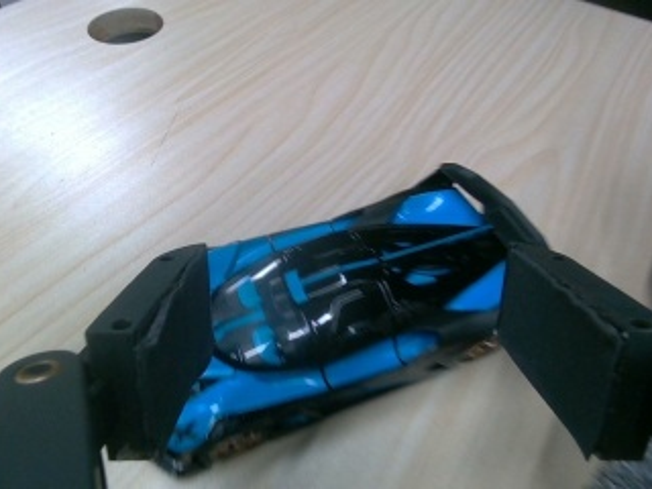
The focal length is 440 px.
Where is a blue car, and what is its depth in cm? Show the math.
Pixel: (355, 300)
Edges: (283, 232), (353, 402)
Span in the image = sqrt((353 - 283)**2 + (402 - 232)**2) = 184 px
Physical span ~ 6.2 cm
Distance = focal length * physical span / span in the image = 440 * 6.2 / 184 = 14.8 cm
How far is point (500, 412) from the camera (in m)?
0.152
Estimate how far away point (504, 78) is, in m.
0.273
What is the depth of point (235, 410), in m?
0.126
